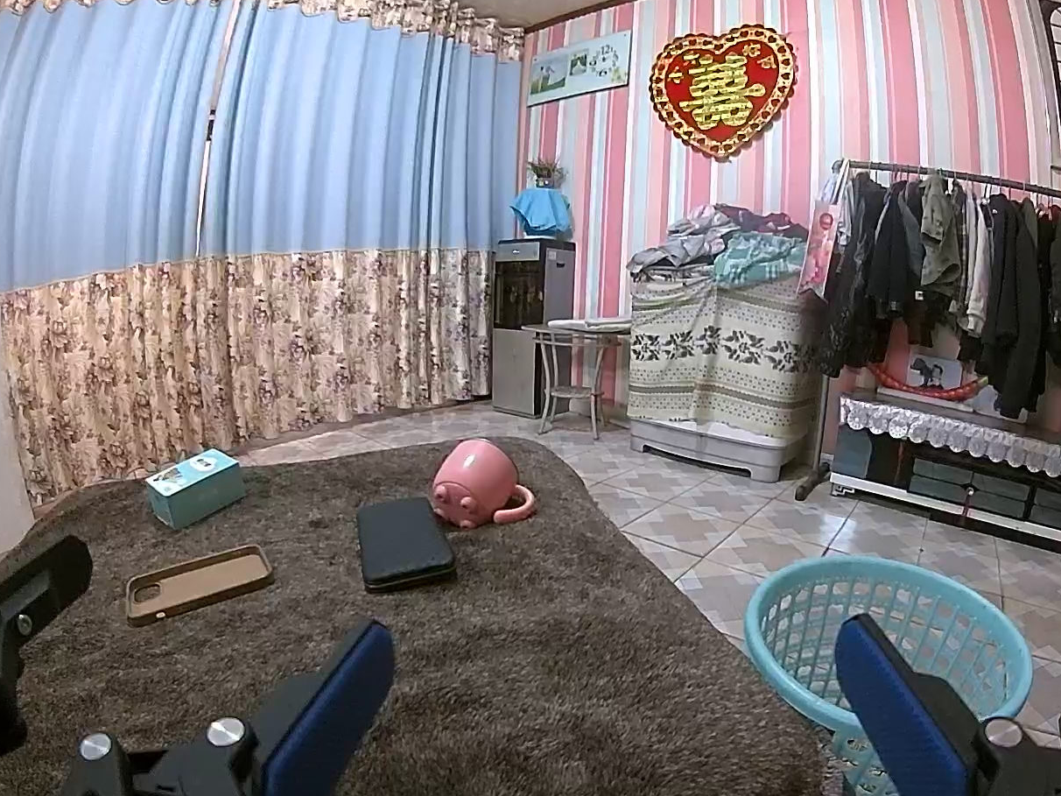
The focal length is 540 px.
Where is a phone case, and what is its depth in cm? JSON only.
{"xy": [200, 583], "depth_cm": 36.4}
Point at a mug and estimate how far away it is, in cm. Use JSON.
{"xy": [477, 487], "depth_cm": 50.5}
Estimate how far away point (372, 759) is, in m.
0.237
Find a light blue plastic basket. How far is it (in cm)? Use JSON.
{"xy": [938, 643], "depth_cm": 43.2}
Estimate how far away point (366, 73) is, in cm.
209.2
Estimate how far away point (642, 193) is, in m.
2.657
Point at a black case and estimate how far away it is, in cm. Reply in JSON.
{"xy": [403, 544], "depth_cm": 44.3}
